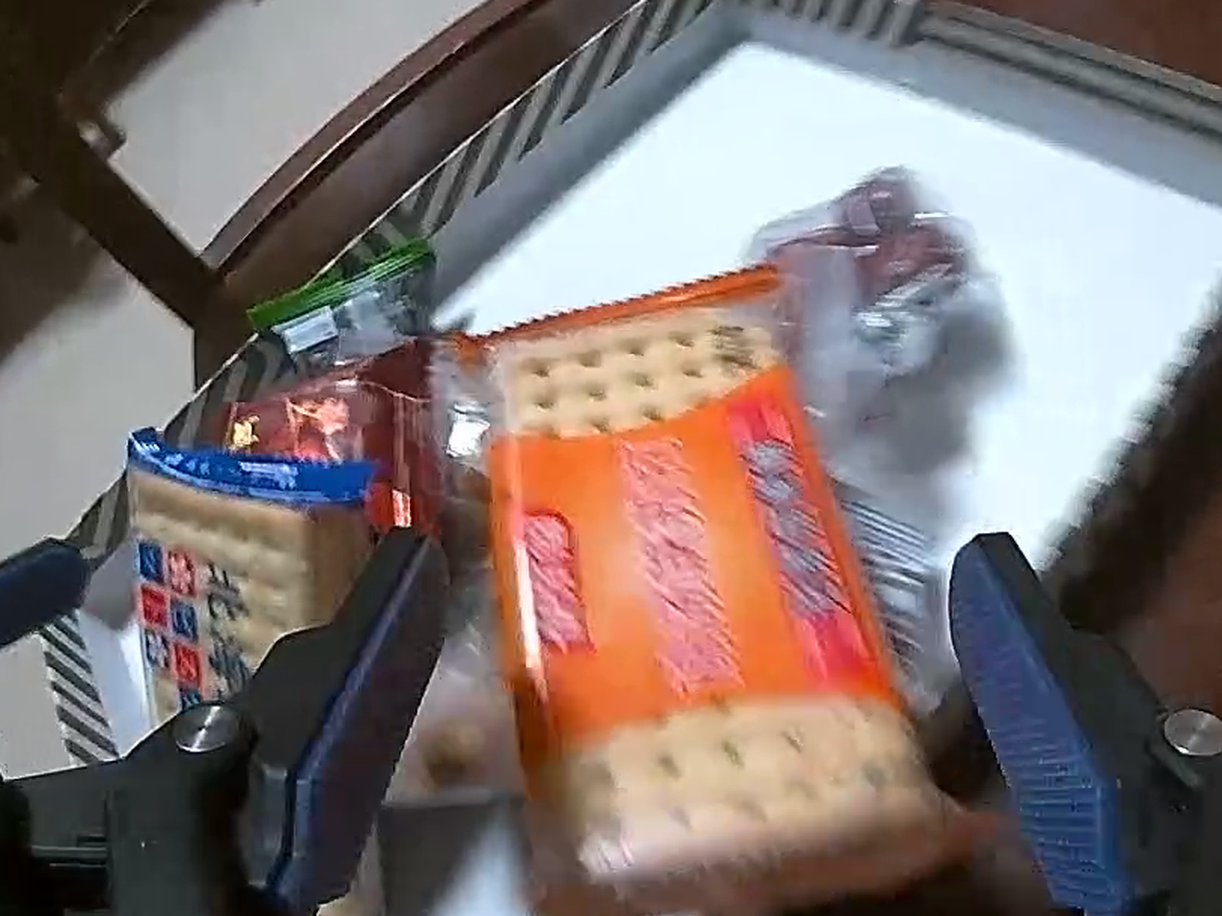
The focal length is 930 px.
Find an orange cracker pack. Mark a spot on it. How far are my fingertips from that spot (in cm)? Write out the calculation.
Where the fingertips would meet: pixel (703, 583), depth: about 12.9 cm
Orange cracker pack: pixel (690, 624), depth: about 13.4 cm
Forward = object depth - fingertip depth = 13.4 - 12.9 = 0.5 cm
Right of the fingertips: about -0.2 cm
Down from the fingertips: about 0.8 cm
Total distance = sqrt(forward^2 + right^2 + down^2) = sqrt(0.5^2 + (-0.2)^2 + 0.8^2) = 1.0 cm
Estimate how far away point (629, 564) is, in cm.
14.2
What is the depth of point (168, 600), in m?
0.168
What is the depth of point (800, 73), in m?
0.314
